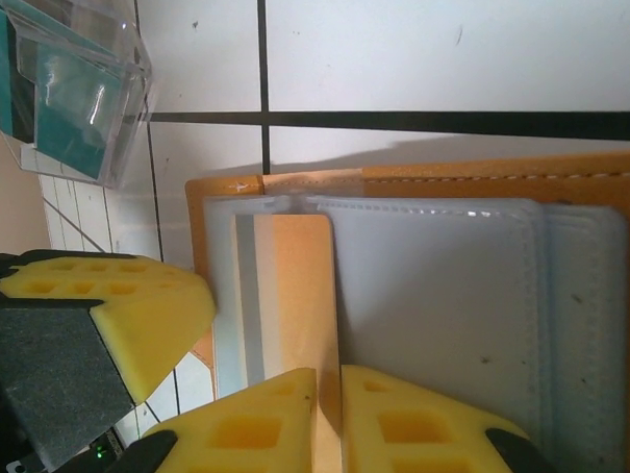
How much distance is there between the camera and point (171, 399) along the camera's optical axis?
0.248 meters

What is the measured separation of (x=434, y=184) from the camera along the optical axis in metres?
0.078

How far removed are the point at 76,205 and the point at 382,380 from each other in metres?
0.364

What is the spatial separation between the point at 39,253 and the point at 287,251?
11.0 centimetres

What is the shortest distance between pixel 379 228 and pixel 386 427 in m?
0.036

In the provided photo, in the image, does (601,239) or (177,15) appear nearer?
(601,239)

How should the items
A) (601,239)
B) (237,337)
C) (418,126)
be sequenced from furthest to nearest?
(237,337)
(418,126)
(601,239)

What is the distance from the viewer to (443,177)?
0.077 meters

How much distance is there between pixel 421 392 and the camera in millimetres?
75

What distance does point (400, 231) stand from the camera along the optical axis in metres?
0.078

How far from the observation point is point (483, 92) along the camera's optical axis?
2.79 inches

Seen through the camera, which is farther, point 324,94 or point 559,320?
point 324,94

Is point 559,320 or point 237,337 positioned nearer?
point 559,320

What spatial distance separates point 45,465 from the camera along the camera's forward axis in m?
0.126

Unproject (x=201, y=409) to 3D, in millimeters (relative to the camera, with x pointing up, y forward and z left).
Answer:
(-30, 71, 20)

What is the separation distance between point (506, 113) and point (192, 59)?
0.121 m

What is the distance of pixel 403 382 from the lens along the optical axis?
0.079 meters

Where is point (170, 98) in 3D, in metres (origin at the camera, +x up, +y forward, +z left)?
(0.057, 0.171, 0.060)

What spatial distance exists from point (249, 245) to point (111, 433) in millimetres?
405

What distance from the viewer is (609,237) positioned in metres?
0.055

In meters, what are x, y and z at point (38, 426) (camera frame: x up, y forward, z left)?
(-0.056, 0.122, 0.082)

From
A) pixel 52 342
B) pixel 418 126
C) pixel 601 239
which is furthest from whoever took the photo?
pixel 52 342
